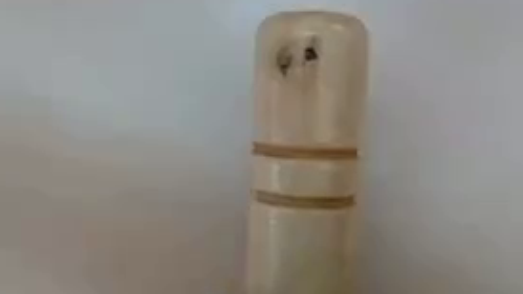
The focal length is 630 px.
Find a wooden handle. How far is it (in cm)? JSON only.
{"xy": [308, 42], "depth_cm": 8.9}
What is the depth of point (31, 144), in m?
0.113
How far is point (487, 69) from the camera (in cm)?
10.3
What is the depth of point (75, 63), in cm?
11.0
